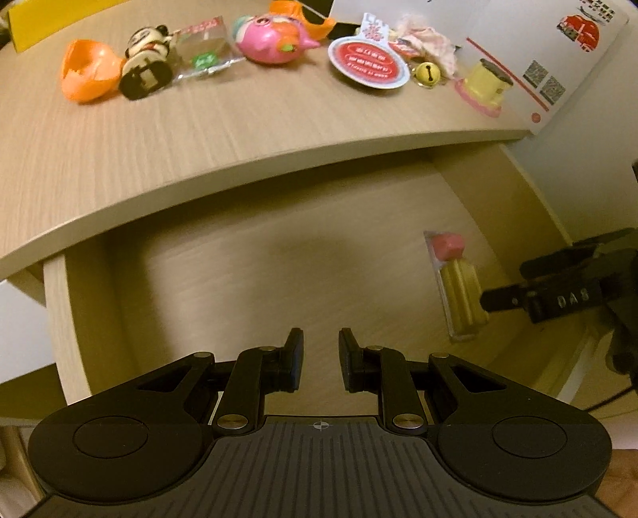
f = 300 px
Input: depth from camera for the spot at <278, 214>
In m, please. Number only.
Output: 0.252
Input: depth from camera for the spot at <418, 96>
In m, please. Number only.
Output: 0.188
Input: depth from camera for the spot at <180, 85>
In m, please. Number only.
Output: 0.138
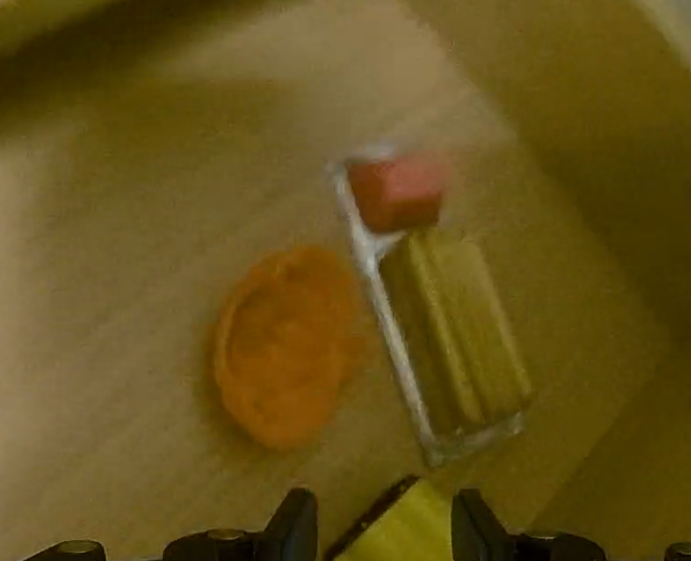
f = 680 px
Input: depth from camera for the spot at <217, 115>
In m, please. Number only.
Output: 0.216
Input: depth from camera for the spot at <501, 552>
In m, please. Number only.
Output: 0.095
Input: depth from camera for the spot at <430, 444>
In m, please. Number only.
Output: 0.218
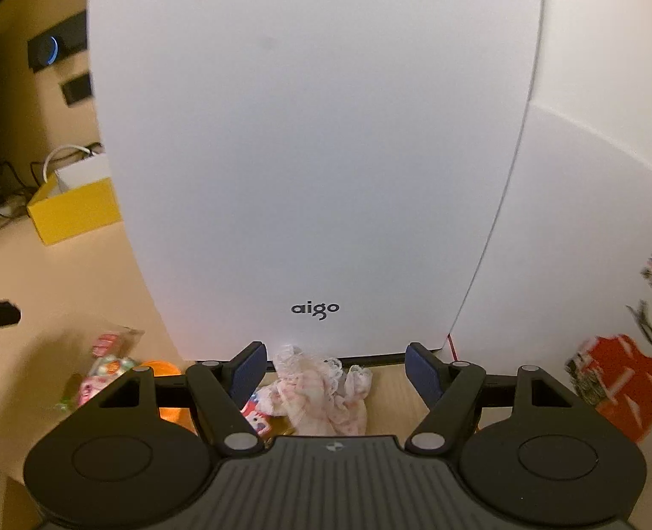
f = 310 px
Input: depth from camera for the spot at <72, 200>
In m, please. Number only.
Output: 0.351
Input: depth from camera for the spot at <314, 286>
In m, please. Number only.
Output: 0.198
Input: depth from camera for the spot at <234, 385>
In m, please. Number only.
Output: 0.094
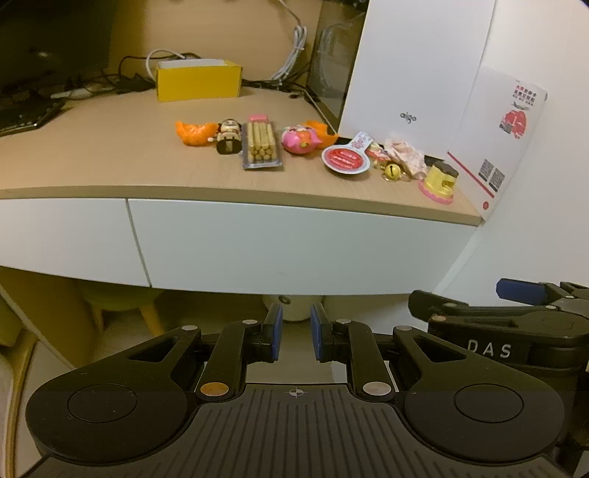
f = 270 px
Input: depth from camera for the spot at <134, 52>
In m, please. Number only.
Output: 0.493
Input: depth from camera for the spot at <218, 77>
In m, please. Number only.
Output: 0.468
Input: depth from camera for the spot at <254, 178>
In m, please. Number only.
Output: 0.278
